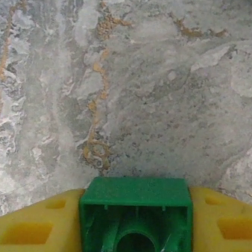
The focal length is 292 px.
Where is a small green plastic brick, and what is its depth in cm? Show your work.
Location: (136, 215)
Endpoints: (81, 224), (192, 224)
Apparent span = 192 - 81 = 111 px
Real span ≈ 3.2 cm
Depth = focal length · real span / apparent span = 292 · 3.2 / 111 = 8.4 cm
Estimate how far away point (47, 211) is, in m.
0.075
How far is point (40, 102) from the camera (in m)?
0.106
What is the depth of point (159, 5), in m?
0.100
